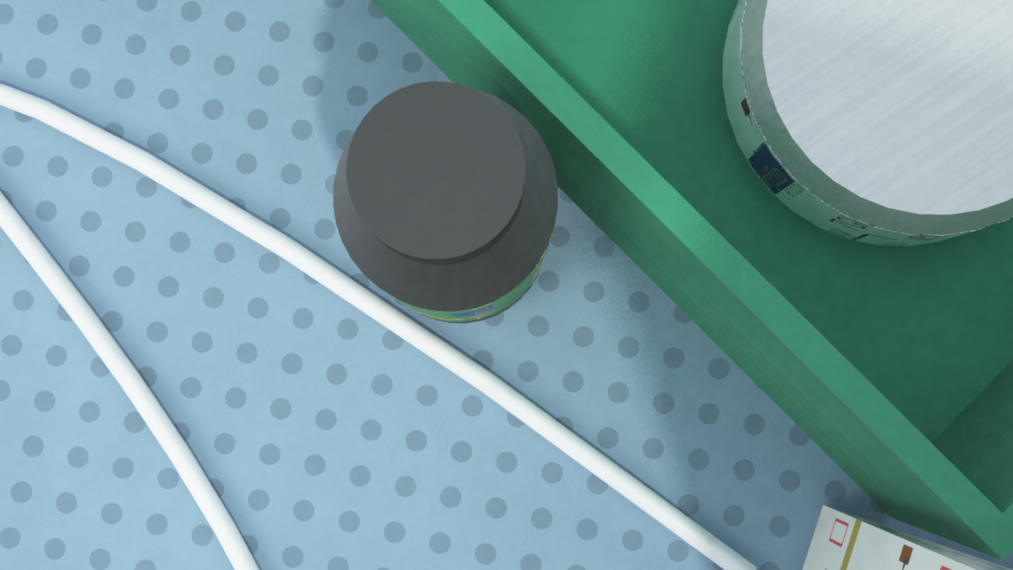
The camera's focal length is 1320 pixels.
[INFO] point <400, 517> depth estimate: 326 mm.
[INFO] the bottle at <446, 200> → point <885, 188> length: 119 mm.
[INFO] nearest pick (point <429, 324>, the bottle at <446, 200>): The bottle at <446, 200>.
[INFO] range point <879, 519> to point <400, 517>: 118 mm.
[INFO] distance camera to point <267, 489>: 326 mm.
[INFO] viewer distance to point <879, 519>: 326 mm.
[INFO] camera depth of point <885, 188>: 293 mm.
